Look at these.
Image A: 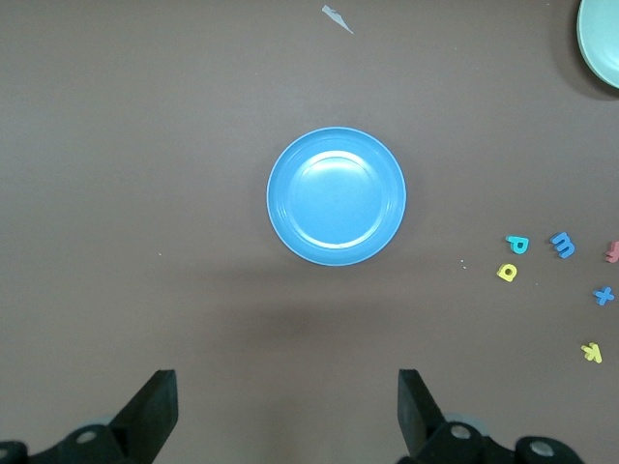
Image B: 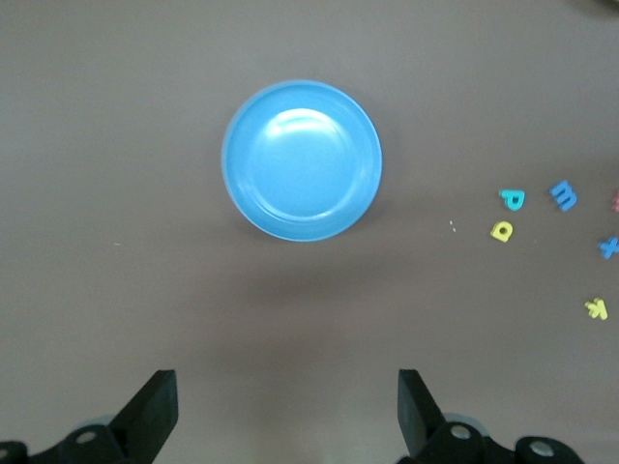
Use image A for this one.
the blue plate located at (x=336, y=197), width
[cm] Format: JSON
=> {"estimate_cm": 19.9}
